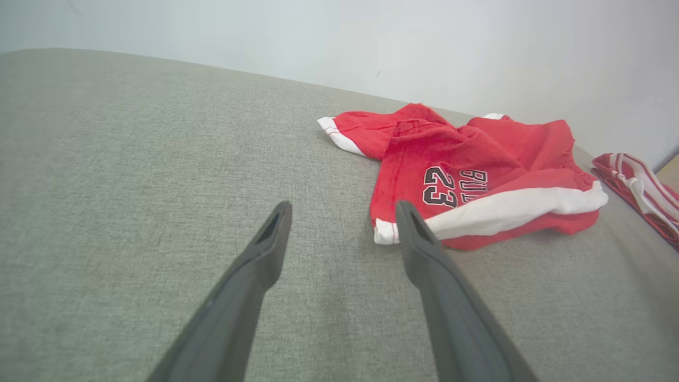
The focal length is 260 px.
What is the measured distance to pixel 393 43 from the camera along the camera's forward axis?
21.24 inches

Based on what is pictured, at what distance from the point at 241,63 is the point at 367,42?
0.27 m

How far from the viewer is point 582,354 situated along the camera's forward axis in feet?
0.56

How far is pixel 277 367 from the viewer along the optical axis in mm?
127

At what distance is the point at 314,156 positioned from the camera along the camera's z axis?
9.29 inches

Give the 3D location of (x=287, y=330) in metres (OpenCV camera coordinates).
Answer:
(-0.029, 0.070, 0.138)

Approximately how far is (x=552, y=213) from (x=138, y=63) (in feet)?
1.56

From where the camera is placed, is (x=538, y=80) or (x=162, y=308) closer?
(x=162, y=308)

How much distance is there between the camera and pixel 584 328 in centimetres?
18.6

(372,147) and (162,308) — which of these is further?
(372,147)

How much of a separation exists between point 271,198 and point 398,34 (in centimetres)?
51.7

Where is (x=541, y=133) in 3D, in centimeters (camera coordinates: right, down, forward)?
(21.2, -7.4, 26.5)

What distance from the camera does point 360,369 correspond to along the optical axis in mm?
138

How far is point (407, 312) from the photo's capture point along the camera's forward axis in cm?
16.2

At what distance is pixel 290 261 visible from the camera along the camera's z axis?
163 mm

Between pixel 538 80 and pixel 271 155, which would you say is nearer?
pixel 271 155

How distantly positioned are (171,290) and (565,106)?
96.8 centimetres
